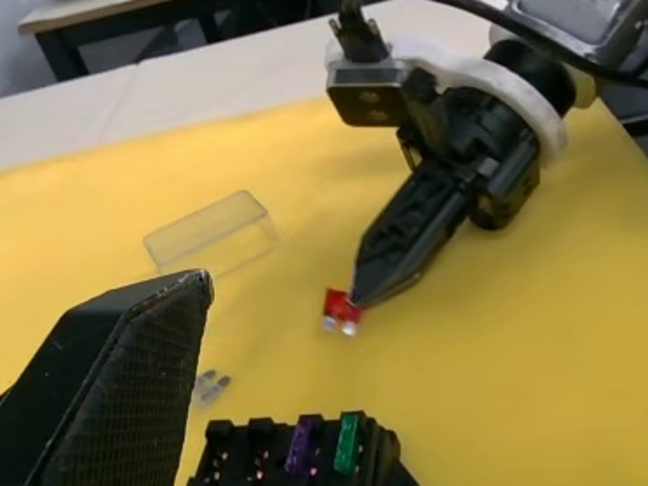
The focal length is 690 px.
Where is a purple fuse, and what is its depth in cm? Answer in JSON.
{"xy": [300, 450], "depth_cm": 21.0}
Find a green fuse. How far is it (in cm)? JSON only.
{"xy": [347, 439], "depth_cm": 20.8}
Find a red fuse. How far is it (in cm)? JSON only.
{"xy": [342, 314], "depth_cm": 29.9}
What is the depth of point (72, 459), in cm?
6.1
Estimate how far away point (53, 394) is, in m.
0.065
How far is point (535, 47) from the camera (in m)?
0.306
